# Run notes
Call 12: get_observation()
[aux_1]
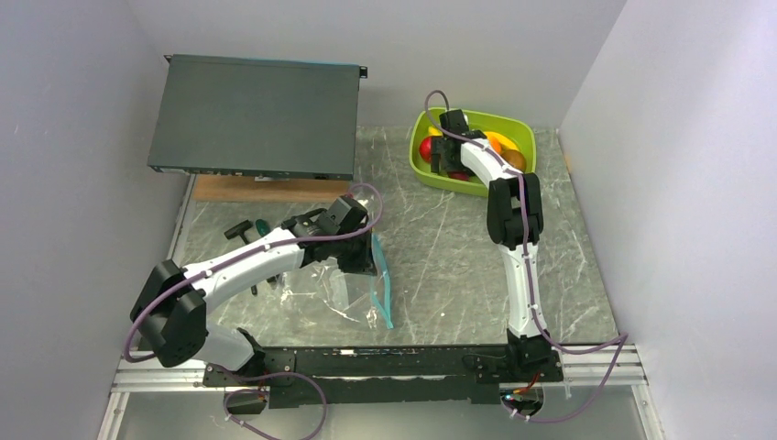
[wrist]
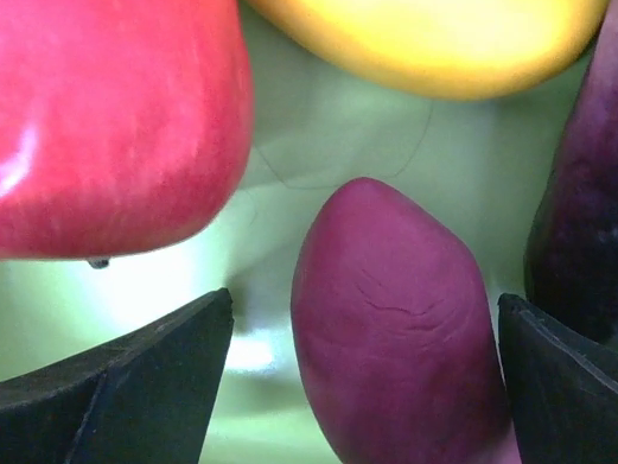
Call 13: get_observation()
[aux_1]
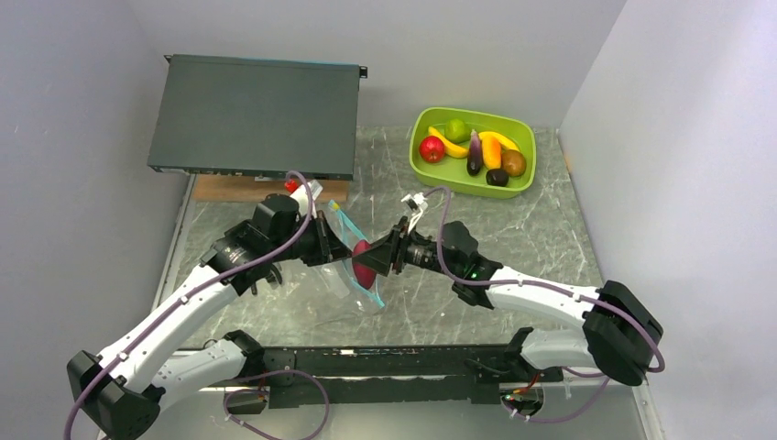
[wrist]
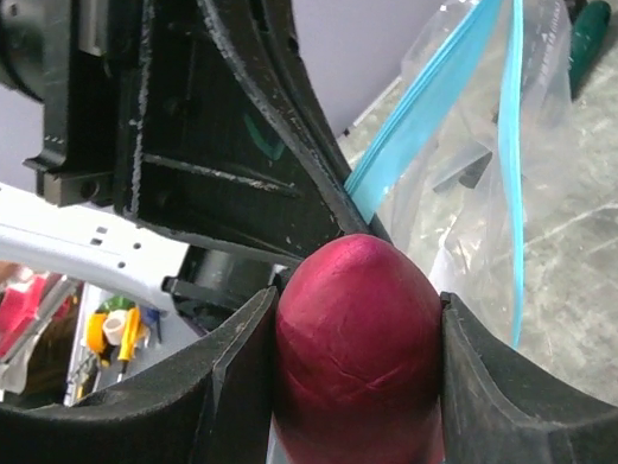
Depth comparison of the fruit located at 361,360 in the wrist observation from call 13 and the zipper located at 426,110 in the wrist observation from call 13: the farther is the zipper.
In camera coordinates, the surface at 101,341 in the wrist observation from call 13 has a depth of 82 cm.
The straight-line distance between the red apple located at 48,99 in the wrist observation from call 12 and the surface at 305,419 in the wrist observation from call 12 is 12 cm.
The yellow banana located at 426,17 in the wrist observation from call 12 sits 10 cm from the camera.
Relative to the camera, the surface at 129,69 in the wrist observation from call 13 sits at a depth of 16 cm.
